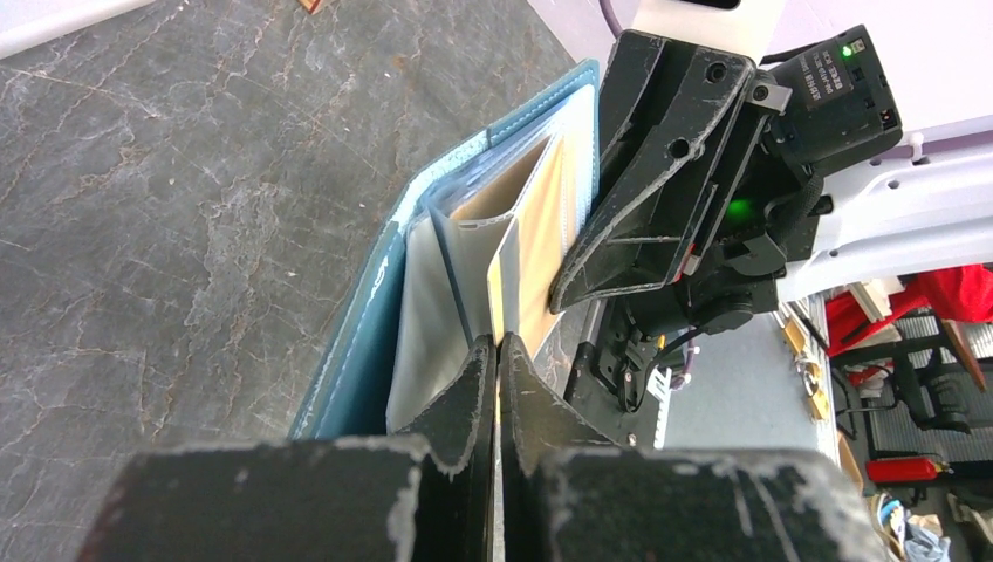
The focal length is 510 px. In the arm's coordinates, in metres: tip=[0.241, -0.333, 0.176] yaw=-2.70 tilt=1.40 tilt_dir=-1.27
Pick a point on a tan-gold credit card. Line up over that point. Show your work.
Tan-gold credit card: pixel (507, 264)
Going straight down, the gripper lands at: (298, 429)
Gap right in the image ~ -0.013 m (measured parallel to the ground, though from here the point appears right of the landing spot)
Gap up in the image ~ 0.015 m
Image right, in the arm's axes = (cos(yaw), sin(yaw)) = (cos(-2.70), sin(-2.70)) = (-0.904, -0.427)
Image up, in the arm's axes = (-sin(yaw), cos(yaw)) = (0.427, -0.904)
Move = gap right * image right + gap up * image up = -0.013 * (-0.904, -0.427) + 0.015 * (0.427, -0.904) = (0.018, -0.008) m
Target = tip + move = (0.241, -0.333) + (0.018, -0.008) = (0.259, -0.341) m
Distance to move = sqrt(0.018**2 + (-0.008)**2) = 0.01970 m
Lined up already (within 0.02 m)? 0.01970 < 0.02, so yes
